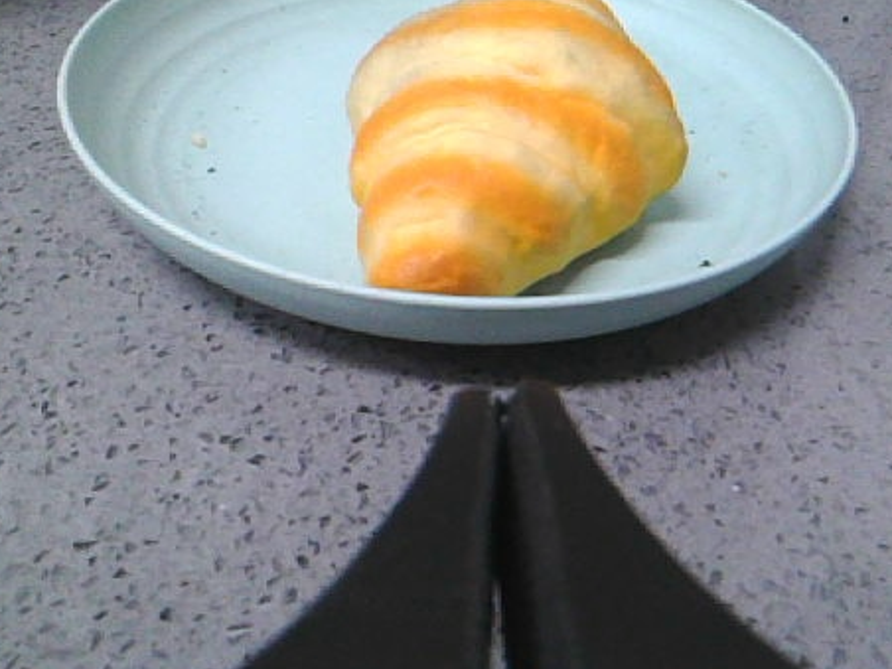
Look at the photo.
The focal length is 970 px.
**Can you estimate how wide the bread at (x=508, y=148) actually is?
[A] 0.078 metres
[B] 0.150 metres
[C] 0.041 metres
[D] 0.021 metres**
A

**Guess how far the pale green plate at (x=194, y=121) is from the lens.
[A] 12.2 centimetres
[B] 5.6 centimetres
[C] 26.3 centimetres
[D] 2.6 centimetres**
C

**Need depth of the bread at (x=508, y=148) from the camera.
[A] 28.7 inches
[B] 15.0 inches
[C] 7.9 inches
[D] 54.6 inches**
C

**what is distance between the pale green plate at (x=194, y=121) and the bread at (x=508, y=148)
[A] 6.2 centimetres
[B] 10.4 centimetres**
B

